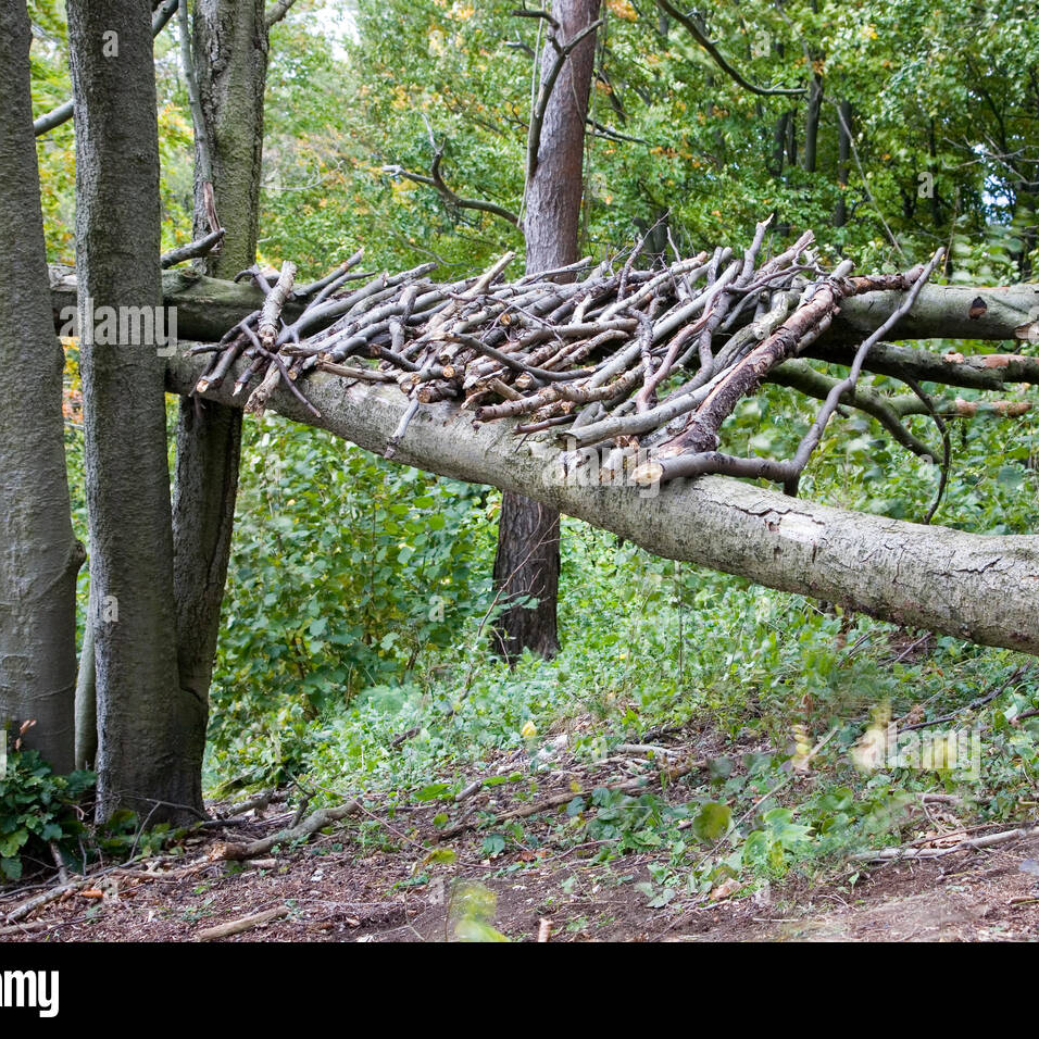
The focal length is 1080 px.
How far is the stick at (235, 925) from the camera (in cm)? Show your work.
Edges: (193, 940), (290, 910)
Physical size ≈ 34.3 cm
Size in the image = sqrt((290 - 193)^2 + (940 - 910)^2) = 102 px
Distance from the camera = focal length * physical size / size in the image = 1080 * 34.3 / 102 = 363.2 cm
